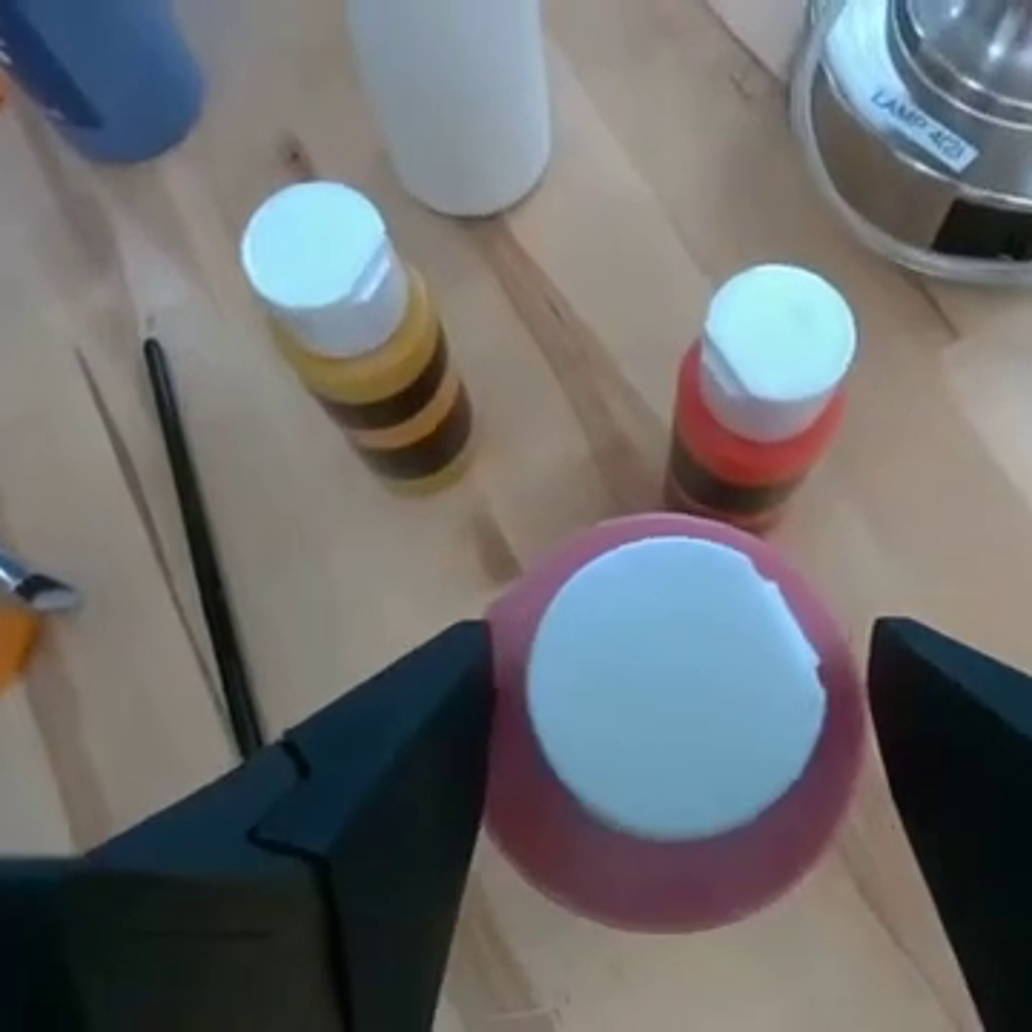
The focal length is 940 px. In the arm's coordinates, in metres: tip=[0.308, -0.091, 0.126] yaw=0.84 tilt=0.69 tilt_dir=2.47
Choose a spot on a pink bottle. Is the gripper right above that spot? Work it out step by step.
Pink bottle: pixel (672, 718)
Where the gripper would land: (704, 667)
Error right in the picture: about -0.003 m
Error up in the picture: about -0.007 m
Picture right, in the arm's axes = (cos(yaw), sin(yaw)) = (cos(0.84), sin(0.84)) = (0.667, 0.745)
Picture up, in the arm's axes = (-sin(yaw), cos(yaw)) = (-0.745, 0.667)
Move = error right * picture right + error up * picture up = -0.003 * (0.667, 0.745) + (-0.007) * (-0.745, 0.667) = (0.003, -0.007) m
Target = tip + move = (0.308, -0.091) + (0.003, -0.007) = (0.311, -0.098) m
Length of the move = sqrt(0.003^2 + (-0.007)^2) = 0.008 m
Lined up (within 0.02 m)? 0.008 < 0.02, so yes
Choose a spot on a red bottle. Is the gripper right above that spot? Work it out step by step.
Red bottle: pixel (763, 388)
Where the gripper would land: (704, 667)
Error right in the picture: about 0.014 m
Error up in the picture: about 0.054 m
Picture right, in the arm's axes = (cos(yaw), sin(yaw)) = (cos(0.84), sin(0.84)) = (0.667, 0.745)
Picture up, in the arm's axes = (-sin(yaw), cos(yaw)) = (-0.745, 0.667)
Move = error right * picture right + error up * picture up = 0.014 * (0.667, 0.745) + 0.054 * (-0.745, 0.667) = (-0.031, 0.046) m
Target = tip + move = (0.308, -0.091) + (-0.031, 0.046) = (0.277, -0.045) m
Length of the move = sqrt((-0.031)^2 + 0.046^2) = 0.055 m
Lined up (within 0.02 m)? 0.055 >= 0.02, so no
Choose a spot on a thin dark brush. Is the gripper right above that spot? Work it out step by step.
Thin dark brush: pixel (196, 531)
Where the gripper would land: (704, 667)
Error right in the picture: about -0.132 m
Error up in the picture: about 0.059 m
Picture right, in the arm's axes = (cos(yaw), sin(yaw)) = (cos(0.84), sin(0.84)) = (0.667, 0.745)
Picture up, in the arm's axes = (-sin(yaw), cos(yaw)) = (-0.745, 0.667)
Move = error right * picture right + error up * picture up = -0.132 * (0.667, 0.745) + 0.059 * (-0.745, 0.667) = (-0.132, -0.059) m
Target = tip + move = (0.308, -0.091) + (-0.132, -0.059) = (0.176, -0.150) m
Length of the move = sqrt((-0.132)^2 + (-0.059)^2) = 0.145 m
Lined up (within 0.02 m)? 0.145 >= 0.02, so no
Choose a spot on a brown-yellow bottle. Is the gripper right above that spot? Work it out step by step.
Brown-yellow bottle: pixel (356, 322)
Where the gripper would land: (704, 667)
Error right in the picture: about -0.061 m
Error up in the picture: about 0.073 m
Picture right, in the arm's axes = (cos(yaw), sin(yaw)) = (cos(0.84), sin(0.84)) = (0.667, 0.745)
Picture up, in the arm's axes = (-sin(yaw), cos(yaw)) = (-0.745, 0.667)
Move = error right * picture right + error up * picture up = -0.061 * (0.667, 0.745) + 0.073 * (-0.745, 0.667) = (-0.095, 0.003) m
Target = tip + move = (0.308, -0.091) + (-0.095, 0.003) = (0.213, -0.088) m
Length of the move = sqrt((-0.095)^2 + 0.003^2) = 0.095 m
Lined up (within 0.02 m)? 0.095 >= 0.02, so no
